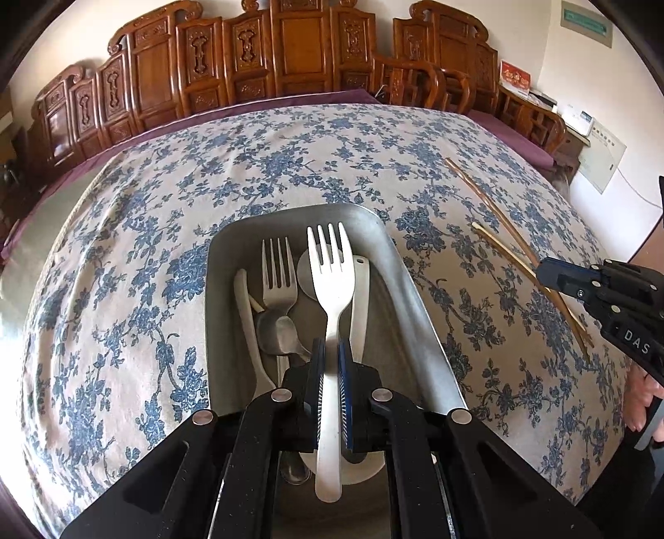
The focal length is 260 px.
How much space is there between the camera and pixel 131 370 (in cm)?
15.4

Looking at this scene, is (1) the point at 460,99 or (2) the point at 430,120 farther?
(1) the point at 460,99

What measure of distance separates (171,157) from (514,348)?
1.849 ft

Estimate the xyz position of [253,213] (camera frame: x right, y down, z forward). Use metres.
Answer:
(-0.084, -0.073, 0.258)

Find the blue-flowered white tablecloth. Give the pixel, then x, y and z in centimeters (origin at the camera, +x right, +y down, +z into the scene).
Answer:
(145,257), at (-20.2, -2.7, 22.3)

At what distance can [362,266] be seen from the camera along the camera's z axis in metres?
0.199

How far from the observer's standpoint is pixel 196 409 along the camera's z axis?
5.72 inches

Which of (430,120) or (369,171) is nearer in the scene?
(369,171)

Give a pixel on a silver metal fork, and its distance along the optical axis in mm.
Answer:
(279,296), 193 mm

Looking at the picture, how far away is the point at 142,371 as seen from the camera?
6.11 inches

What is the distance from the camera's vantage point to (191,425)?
2.40 inches

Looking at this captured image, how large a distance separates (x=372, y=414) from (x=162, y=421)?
16.0 centimetres

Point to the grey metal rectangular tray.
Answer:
(419, 307)

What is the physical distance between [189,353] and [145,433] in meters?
0.079

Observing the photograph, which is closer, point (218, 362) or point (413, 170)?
point (218, 362)

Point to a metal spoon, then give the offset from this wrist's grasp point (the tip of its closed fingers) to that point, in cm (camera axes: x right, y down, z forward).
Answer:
[277, 331], offset (-3.8, 0.0, 4.3)

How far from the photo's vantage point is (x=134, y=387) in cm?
14.7

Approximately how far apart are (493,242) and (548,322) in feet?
0.361

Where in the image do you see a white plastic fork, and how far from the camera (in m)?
[330,285], 0.150 m

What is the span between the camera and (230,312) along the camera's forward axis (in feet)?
0.575

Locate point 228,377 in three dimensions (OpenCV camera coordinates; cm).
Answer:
(-6.1, 5.6, 13.4)

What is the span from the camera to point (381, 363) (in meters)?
0.172
